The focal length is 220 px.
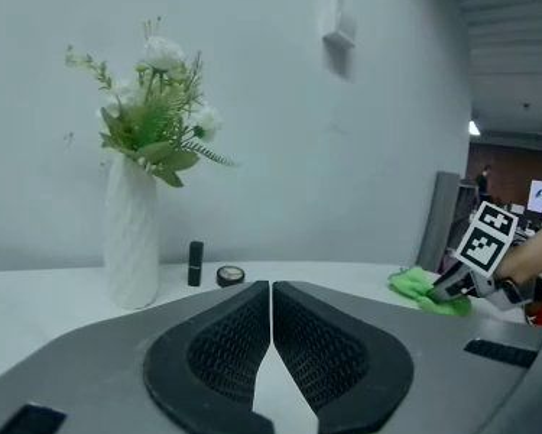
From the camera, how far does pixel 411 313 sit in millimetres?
78

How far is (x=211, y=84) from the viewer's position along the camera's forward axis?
1.107 feet

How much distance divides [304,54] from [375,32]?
358mm

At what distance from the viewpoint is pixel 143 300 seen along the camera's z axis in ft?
0.890

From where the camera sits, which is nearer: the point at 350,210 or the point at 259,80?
the point at 259,80

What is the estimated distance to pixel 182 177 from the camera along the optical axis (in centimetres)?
36.8

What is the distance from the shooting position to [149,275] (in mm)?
265

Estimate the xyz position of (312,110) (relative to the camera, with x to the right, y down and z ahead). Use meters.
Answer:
(0.102, -0.251, 0.475)

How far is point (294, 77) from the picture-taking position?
419 mm

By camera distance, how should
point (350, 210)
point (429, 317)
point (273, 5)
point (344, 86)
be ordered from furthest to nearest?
1. point (350, 210)
2. point (344, 86)
3. point (273, 5)
4. point (429, 317)

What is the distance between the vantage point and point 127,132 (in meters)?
0.198

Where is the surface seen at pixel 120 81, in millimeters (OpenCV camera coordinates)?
(-192, -163, 207)

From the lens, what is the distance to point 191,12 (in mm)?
267

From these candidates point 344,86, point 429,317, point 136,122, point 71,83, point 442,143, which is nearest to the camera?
point 429,317

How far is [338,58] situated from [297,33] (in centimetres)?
14.8

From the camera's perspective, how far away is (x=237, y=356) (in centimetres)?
8.7

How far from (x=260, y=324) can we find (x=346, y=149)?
0.571m

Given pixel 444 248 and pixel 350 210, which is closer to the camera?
pixel 350 210

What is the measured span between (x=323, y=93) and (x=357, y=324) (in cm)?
53.5

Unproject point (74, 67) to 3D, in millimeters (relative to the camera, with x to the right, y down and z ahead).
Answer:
(-305, -215, 213)

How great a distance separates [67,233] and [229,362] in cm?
37.8

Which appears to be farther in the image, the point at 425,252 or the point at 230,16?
the point at 425,252

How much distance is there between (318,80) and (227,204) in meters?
0.367
